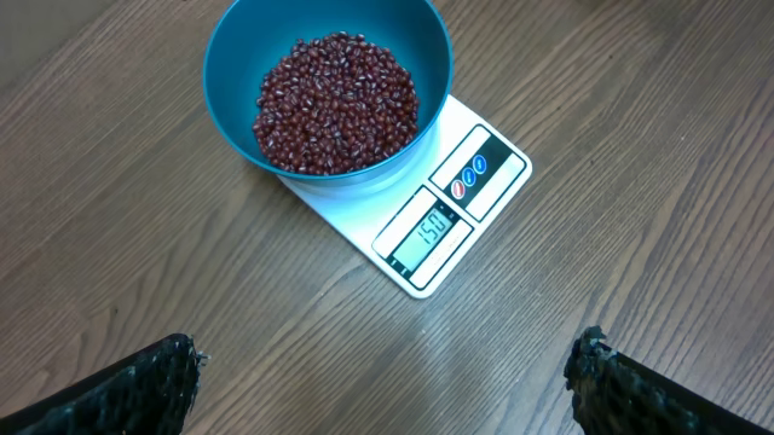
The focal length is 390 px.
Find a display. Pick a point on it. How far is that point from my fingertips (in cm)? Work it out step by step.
Where the fingertips would meet: pixel (384, 357), depth ~ 9.5 cm
Display: pixel (433, 227), depth ~ 31.5 cm
Ahead = object depth - fingertip depth = 31.5 - 9.5 = 22.0 cm
Right of the fingertips ~ 3.7 cm
Down from the fingertips ~ -2.7 cm
Distance = sqrt(ahead**2 + right**2 + down**2) = sqrt(22.0**2 + 3.7**2 + (-2.7)**2) = 22.5 cm
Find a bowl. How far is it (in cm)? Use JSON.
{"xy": [261, 25], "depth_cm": 29.7}
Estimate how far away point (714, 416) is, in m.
0.06
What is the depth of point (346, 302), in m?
0.32
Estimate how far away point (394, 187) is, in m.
0.32
